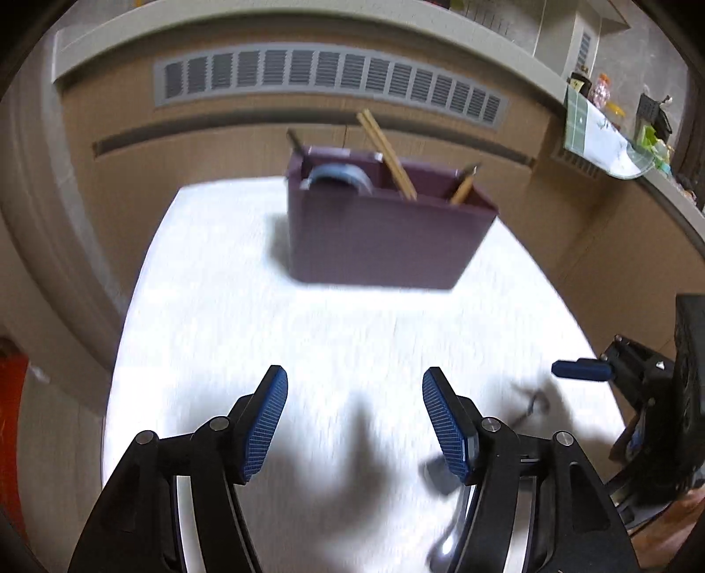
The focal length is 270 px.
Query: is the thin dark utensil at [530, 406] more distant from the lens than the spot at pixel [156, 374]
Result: yep
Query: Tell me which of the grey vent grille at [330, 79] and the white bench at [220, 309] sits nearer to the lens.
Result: The closer one is the white bench.
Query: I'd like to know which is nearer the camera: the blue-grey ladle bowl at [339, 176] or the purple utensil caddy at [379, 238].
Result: the blue-grey ladle bowl
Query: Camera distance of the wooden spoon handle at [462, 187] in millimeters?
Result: About 242 millimeters.
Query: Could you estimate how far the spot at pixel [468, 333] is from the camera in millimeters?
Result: Around 231 millimeters.
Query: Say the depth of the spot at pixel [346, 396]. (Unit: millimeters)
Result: It's about 175 millimeters away.
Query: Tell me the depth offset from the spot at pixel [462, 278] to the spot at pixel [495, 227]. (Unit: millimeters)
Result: Roughly 108 millimeters.
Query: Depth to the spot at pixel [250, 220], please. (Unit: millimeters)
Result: 289 millimeters.
